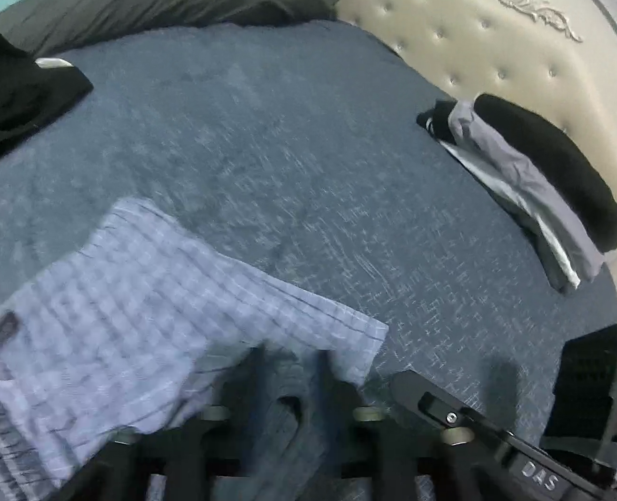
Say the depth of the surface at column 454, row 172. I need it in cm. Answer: 39.7 centimetres.
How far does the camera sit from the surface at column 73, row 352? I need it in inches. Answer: 5.0 inches.
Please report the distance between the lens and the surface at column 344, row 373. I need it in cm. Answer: 19.0 centimetres.
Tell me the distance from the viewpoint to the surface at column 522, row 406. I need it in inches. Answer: 7.9 inches.
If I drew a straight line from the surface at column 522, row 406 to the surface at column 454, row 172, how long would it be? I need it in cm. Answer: 33.3 centimetres.
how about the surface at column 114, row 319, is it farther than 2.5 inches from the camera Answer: Yes.
